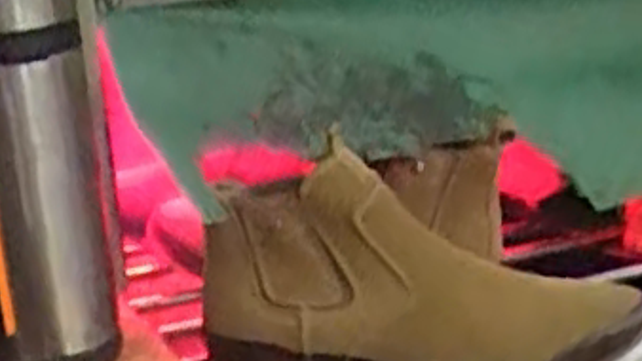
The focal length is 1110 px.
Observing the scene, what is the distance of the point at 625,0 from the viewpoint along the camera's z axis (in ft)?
3.355

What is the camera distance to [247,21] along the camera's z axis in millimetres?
862

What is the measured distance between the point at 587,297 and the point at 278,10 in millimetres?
326

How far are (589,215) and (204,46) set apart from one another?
39.4 centimetres

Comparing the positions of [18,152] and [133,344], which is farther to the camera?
[133,344]

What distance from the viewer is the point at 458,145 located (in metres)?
0.894

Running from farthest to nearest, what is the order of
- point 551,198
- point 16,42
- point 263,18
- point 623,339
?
point 551,198 → point 263,18 → point 623,339 → point 16,42

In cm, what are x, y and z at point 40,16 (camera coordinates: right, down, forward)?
(-16.2, -9.6, 63.2)

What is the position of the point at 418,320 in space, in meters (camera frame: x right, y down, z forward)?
(0.063, 0.090, 0.723)

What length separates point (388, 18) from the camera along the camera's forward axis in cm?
88.1

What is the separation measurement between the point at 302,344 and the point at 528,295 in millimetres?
150

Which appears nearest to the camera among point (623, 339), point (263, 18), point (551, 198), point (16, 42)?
point (16, 42)

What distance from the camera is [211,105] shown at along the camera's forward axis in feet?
2.651

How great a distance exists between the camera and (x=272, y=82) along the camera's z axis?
871mm

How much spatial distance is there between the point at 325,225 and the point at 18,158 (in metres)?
0.202

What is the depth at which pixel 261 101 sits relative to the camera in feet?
2.721

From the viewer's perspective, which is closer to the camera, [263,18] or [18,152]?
[18,152]

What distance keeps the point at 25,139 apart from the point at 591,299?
0.375 meters

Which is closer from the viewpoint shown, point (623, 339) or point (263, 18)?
point (623, 339)

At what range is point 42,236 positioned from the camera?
2.181 ft

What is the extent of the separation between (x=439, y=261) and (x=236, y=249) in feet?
0.438

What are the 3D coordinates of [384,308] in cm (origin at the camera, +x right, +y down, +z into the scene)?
(4.1, 8.3, 72.6)

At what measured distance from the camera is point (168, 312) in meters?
0.969
